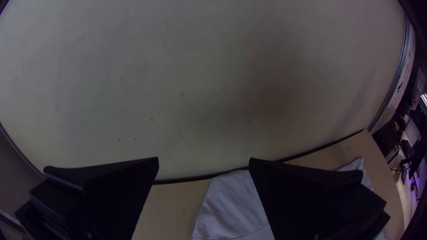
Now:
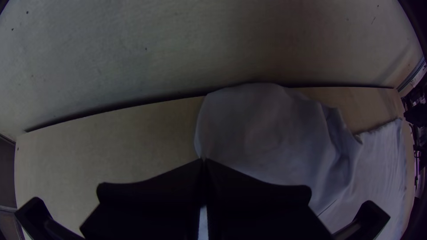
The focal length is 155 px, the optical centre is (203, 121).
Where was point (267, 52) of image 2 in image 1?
[238, 159]
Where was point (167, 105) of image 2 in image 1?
[197, 183]
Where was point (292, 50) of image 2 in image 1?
[250, 156]
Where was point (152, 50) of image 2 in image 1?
[192, 162]
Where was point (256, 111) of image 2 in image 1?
[233, 184]
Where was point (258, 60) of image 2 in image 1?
[234, 162]
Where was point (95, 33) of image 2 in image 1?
[171, 156]
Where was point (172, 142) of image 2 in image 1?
[200, 197]
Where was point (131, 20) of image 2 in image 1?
[187, 154]
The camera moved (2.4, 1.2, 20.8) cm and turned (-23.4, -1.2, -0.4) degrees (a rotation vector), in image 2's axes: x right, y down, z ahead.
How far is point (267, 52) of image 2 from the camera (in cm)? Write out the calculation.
In image 1: (238, 159)
Lens distortion: too large to triangulate
Estimated depth ≈ 12.3 cm
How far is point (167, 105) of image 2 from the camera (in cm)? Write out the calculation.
In image 1: (197, 183)
Lens distortion: small
With the camera's turn undone = (197, 183) rotated by (23.4, 1.2, 0.4) degrees = (200, 117)
Shift in x = 200 − 167 = 33 px
Pixels from centre = 200 − 203 = -3 px
Depth = (focal length × move right − pixels from centre × move ahead) / shift = (155 × 2.4 − (-3) × 20.8) / 33 = (372 − (-62.4)) / 33 = 434.4 / 33 = 13.2 cm
